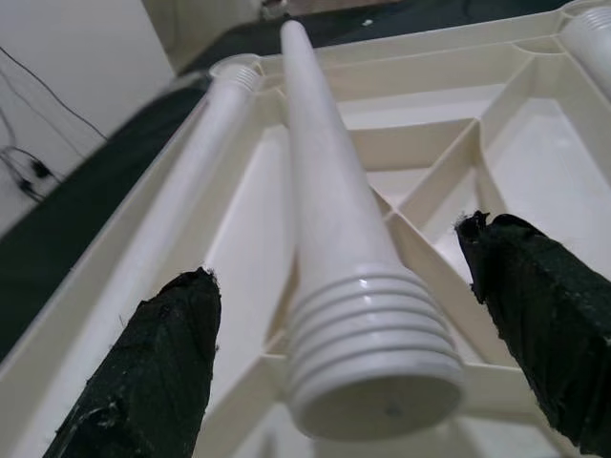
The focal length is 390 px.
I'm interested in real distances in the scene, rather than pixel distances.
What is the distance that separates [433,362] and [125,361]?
0.066m

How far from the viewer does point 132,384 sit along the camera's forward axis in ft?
0.197

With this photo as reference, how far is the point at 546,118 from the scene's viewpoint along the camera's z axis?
23.2 cm

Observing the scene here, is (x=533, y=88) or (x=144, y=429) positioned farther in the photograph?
(x=533, y=88)

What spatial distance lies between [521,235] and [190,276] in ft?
0.254

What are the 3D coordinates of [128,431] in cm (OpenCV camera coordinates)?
(-2.7, 3.1, 5.7)

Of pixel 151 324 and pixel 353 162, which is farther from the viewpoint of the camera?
pixel 353 162

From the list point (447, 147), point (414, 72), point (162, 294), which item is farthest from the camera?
point (414, 72)

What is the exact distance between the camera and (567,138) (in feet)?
0.700

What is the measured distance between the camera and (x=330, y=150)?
16.1cm

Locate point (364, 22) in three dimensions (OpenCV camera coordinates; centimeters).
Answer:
(6.5, -22.6, 43.3)

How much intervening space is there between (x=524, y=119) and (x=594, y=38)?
0.051 meters

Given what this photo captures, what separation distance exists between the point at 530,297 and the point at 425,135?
0.478ft

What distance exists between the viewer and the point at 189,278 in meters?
0.094

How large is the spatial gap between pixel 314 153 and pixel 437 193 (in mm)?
69

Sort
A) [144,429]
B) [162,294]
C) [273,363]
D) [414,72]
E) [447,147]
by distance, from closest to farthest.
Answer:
1. [144,429]
2. [162,294]
3. [273,363]
4. [447,147]
5. [414,72]

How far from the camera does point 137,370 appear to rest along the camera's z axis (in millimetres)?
62

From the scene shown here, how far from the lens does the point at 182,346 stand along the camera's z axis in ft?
0.250

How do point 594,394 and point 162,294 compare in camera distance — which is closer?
point 594,394

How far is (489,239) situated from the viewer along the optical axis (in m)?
0.090

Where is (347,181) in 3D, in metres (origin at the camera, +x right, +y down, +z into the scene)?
(0.016, -0.016, 0.147)

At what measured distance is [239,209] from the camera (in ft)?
0.795

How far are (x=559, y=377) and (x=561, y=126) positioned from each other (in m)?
0.203
